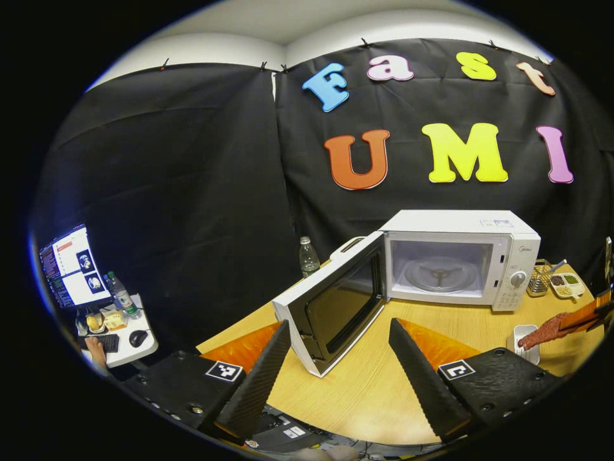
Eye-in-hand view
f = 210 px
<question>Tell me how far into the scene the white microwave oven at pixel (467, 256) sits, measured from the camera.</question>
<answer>20.0 inches</answer>
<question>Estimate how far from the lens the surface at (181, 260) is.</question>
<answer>32.0 inches</answer>
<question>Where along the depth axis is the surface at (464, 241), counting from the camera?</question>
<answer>13.8 inches</answer>
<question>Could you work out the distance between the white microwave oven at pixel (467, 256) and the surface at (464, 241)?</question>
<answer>9.5 inches</answer>
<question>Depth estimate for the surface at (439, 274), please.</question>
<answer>20.0 inches</answer>
